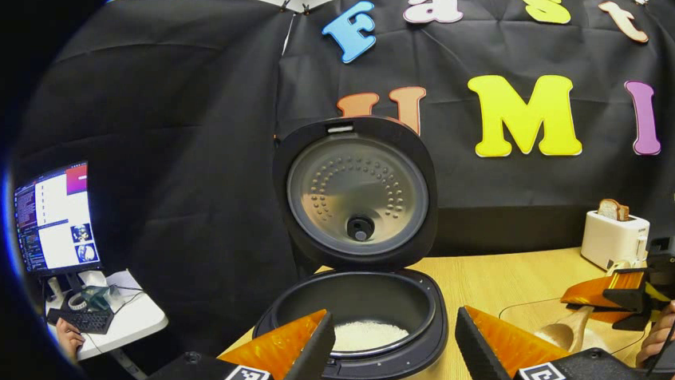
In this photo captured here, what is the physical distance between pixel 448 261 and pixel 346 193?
1.772 feet

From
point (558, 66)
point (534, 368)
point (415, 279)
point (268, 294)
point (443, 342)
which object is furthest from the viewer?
point (268, 294)

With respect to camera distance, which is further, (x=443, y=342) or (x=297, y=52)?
(x=297, y=52)

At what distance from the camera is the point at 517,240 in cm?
62.0

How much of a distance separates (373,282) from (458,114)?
0.628m

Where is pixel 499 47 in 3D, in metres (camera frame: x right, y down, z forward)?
(0.474, -0.547, 0.568)

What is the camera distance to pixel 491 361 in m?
0.063

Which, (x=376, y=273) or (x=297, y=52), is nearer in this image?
(x=376, y=273)

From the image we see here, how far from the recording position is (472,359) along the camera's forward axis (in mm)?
81

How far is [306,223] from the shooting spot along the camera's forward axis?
1.235 ft

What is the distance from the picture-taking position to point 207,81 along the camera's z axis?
79.0 cm

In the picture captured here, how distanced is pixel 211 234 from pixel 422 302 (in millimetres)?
792

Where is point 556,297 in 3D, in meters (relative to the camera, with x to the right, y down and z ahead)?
(0.446, 0.257, 0.335)

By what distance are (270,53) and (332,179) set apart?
97.4 cm

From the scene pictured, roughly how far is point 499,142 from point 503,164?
0.246ft

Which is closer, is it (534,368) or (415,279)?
(534,368)

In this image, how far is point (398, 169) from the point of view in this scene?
0.310m

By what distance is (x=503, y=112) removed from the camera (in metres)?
0.599

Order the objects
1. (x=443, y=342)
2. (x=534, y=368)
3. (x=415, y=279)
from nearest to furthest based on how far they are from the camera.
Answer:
(x=534, y=368) < (x=443, y=342) < (x=415, y=279)

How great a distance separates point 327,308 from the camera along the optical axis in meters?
0.333

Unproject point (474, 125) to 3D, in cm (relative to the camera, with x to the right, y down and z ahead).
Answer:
(39.8, -23.0, 65.8)

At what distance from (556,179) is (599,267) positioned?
0.327 m

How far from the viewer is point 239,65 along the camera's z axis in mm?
875
